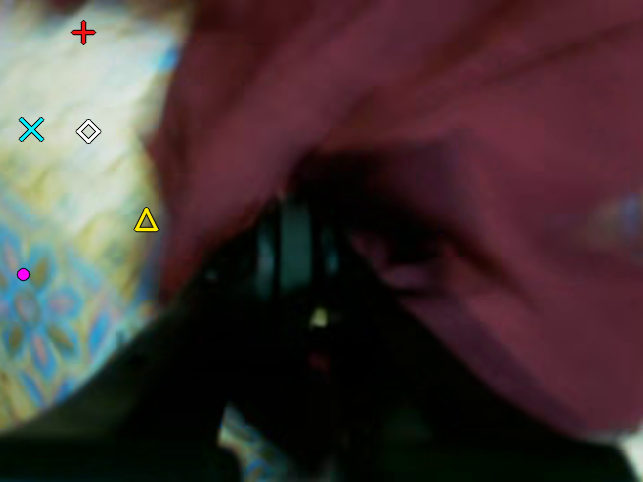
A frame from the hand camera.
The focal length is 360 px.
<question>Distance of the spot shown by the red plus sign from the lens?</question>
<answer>9.5 centimetres</answer>
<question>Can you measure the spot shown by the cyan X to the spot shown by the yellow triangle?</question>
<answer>4.7 centimetres</answer>
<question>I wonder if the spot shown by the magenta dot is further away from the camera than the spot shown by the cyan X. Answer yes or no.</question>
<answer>yes</answer>
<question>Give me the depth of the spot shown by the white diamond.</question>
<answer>10.4 centimetres</answer>
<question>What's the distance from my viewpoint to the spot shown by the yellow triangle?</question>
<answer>10.8 centimetres</answer>
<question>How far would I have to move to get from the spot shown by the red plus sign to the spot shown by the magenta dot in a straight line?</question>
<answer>9.1 centimetres</answer>
